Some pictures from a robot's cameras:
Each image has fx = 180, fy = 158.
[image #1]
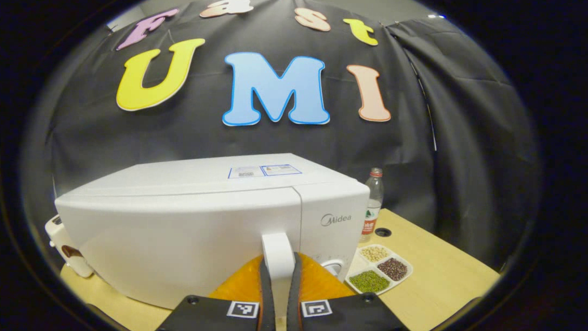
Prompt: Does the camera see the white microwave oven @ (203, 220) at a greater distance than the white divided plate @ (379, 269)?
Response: no

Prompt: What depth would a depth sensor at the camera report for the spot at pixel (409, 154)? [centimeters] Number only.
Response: 68.8

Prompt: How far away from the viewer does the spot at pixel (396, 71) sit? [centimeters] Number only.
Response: 68.7

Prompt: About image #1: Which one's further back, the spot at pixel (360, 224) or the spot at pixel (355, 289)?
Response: spot at pixel (355, 289)

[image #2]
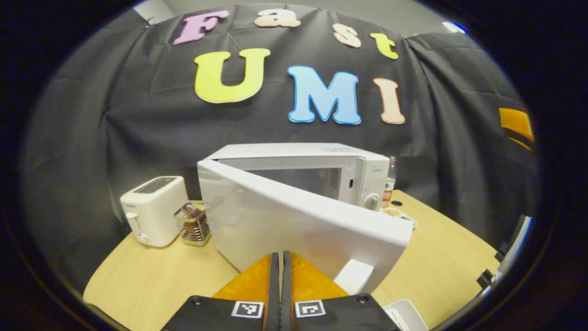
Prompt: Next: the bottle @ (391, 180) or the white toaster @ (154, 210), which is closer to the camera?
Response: white toaster

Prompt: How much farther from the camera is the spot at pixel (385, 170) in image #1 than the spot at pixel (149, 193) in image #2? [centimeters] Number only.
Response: 32.7

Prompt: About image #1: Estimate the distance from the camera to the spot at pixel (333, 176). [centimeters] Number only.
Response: 18.6

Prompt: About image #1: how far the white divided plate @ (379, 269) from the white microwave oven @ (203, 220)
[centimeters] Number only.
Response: 38.9

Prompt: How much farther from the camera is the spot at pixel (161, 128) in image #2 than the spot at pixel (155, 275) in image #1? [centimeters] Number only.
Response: 46.4

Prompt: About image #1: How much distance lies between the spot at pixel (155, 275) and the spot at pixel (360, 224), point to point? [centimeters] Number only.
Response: 23.7

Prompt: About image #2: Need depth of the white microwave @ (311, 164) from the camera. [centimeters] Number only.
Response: 36.3

